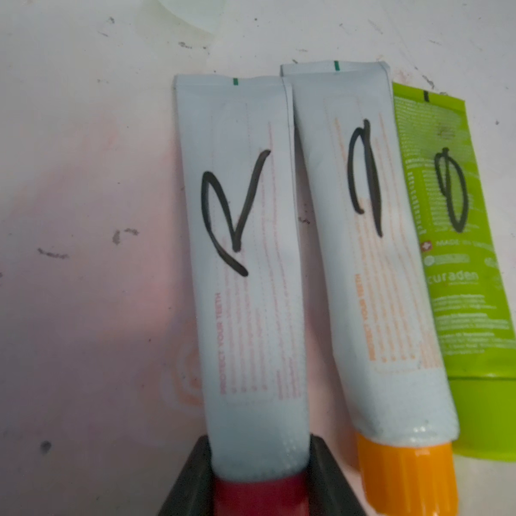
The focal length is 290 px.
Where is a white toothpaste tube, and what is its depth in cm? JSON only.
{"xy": [384, 337], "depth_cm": 9.0}
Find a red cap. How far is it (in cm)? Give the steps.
Location: (274, 497)
Edges: (213, 495), (307, 493)
Span in the image = sqrt((307 - 213)**2 + (495 - 493)**2) = 94 px
Actual span ~ 2.6 cm
Distance = focal length * actual span / span in the image = 290 * 2.6 / 94 = 8.0 cm
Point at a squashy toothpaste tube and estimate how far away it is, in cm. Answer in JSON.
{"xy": [472, 316], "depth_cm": 9.7}
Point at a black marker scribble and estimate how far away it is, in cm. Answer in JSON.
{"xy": [209, 179], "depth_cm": 10.1}
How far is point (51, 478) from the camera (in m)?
0.088
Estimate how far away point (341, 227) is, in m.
0.102
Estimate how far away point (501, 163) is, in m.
0.145
